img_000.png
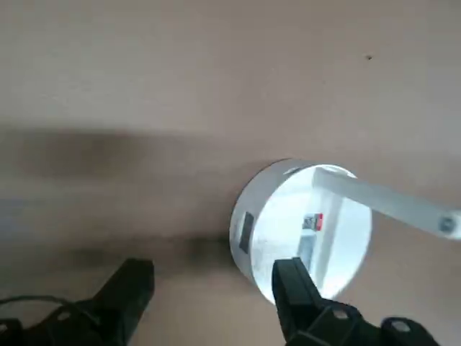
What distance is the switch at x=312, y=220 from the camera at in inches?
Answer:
8.9
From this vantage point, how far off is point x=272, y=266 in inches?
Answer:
8.0
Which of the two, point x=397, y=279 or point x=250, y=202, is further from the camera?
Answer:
point x=397, y=279
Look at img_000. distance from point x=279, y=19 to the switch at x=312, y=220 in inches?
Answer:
6.2
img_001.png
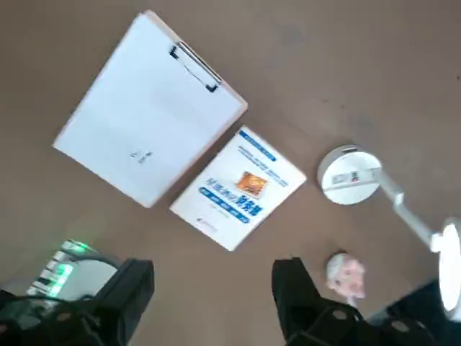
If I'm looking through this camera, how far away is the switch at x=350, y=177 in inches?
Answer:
21.2
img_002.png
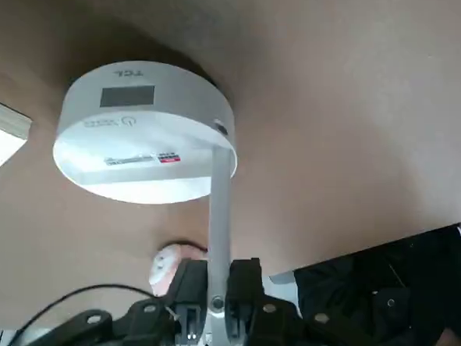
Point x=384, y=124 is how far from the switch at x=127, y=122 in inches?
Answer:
8.2
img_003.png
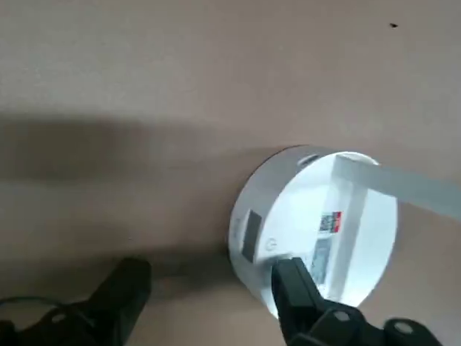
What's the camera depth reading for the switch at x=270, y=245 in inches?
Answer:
6.2
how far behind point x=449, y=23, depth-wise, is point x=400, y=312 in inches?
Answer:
1.9
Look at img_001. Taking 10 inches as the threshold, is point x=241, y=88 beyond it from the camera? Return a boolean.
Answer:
True
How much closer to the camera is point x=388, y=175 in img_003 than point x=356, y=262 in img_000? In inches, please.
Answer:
4.0
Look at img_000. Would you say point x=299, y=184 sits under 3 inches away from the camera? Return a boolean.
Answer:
False
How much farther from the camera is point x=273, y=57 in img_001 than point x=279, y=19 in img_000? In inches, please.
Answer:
10.1
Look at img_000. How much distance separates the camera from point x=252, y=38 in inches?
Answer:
8.0
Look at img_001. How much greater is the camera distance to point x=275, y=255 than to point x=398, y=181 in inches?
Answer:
3.6
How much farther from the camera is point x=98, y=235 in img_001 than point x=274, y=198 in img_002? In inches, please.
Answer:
11.7
